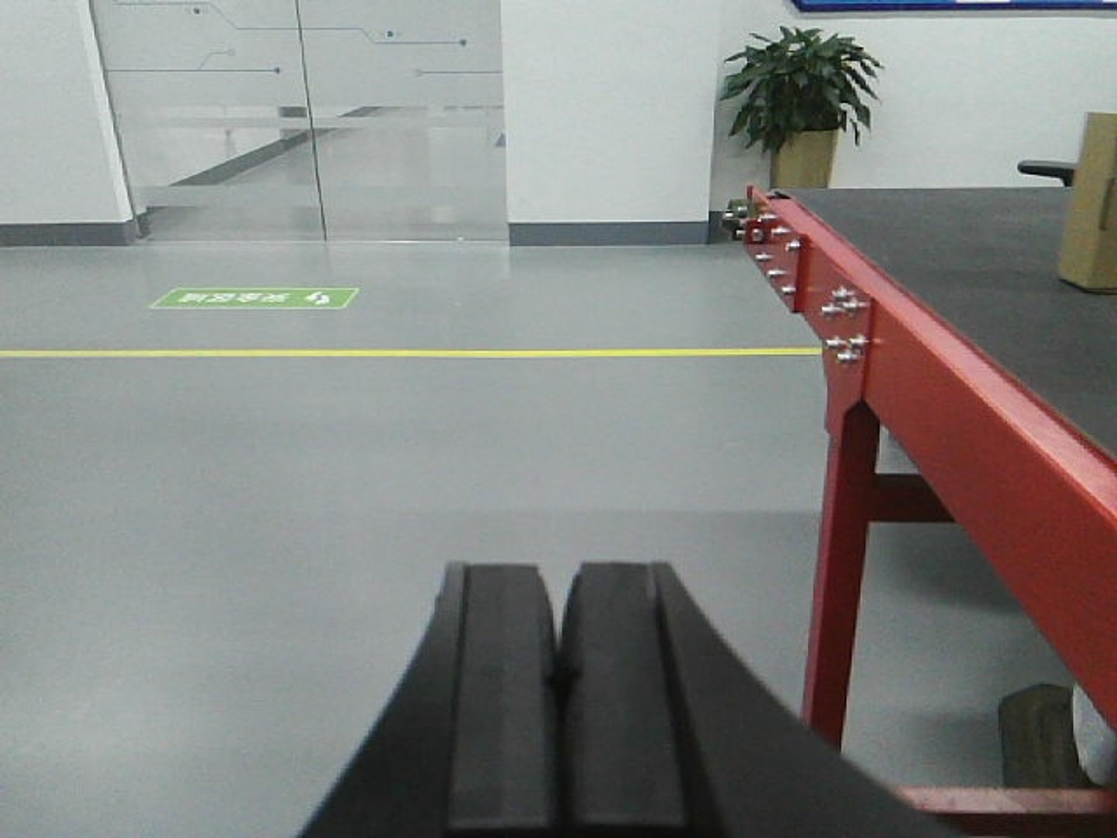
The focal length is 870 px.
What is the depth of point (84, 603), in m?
1.626
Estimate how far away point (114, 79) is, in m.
3.899
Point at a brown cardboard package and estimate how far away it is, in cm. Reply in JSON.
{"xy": [1089, 199], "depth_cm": 85.5}
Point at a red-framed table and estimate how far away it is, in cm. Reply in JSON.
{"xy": [910, 350], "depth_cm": 74.1}
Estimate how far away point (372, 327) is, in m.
3.027
